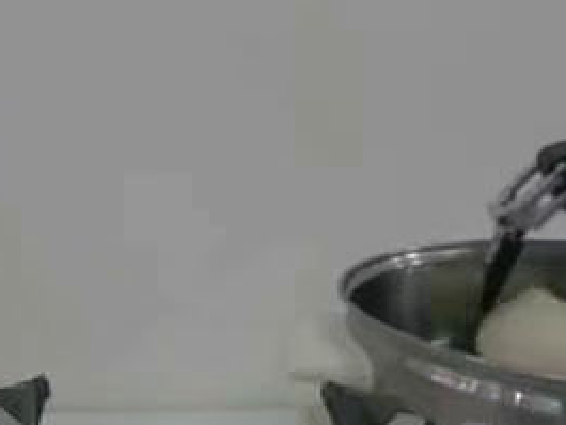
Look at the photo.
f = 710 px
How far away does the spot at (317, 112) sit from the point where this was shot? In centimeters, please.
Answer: 72.0cm from the camera.
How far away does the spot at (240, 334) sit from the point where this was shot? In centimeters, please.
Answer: 75.5cm from the camera.
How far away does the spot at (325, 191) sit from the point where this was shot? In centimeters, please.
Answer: 73.6cm from the camera.
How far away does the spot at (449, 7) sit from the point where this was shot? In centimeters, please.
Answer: 71.7cm from the camera.
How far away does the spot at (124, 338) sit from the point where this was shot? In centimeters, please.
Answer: 74.1cm from the camera.
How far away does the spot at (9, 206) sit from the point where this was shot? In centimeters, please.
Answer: 69.8cm from the camera.
